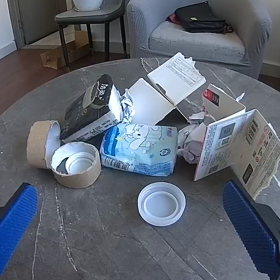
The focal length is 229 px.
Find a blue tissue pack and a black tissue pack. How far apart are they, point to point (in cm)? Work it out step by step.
Blue tissue pack: pixel (141, 148), depth ≈ 23.0 cm
Black tissue pack: pixel (89, 111), depth ≈ 22.8 cm
Difference in the image plane ≈ 6.5 cm
Depth difference = 23.0 - 22.8 = 0.2 cm
Straight-line distance = √(difference in the image plane² + depth difference²) = √(6.5² + 0.2²) = 6.5 cm
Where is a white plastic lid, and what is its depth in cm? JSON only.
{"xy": [161, 204], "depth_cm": 18.7}
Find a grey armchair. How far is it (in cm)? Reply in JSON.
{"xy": [198, 43], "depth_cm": 102.0}
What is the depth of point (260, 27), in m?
0.846
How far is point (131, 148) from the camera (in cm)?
22.9
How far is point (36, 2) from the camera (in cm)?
226.2
